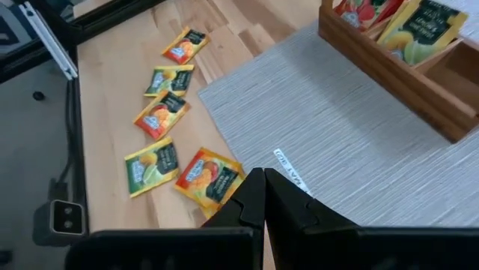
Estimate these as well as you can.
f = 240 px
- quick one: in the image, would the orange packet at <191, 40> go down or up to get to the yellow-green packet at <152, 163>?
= down
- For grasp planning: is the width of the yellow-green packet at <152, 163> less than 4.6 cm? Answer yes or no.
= no
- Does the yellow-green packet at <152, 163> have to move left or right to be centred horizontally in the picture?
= right
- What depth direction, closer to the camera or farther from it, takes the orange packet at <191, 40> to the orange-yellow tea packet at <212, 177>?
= closer
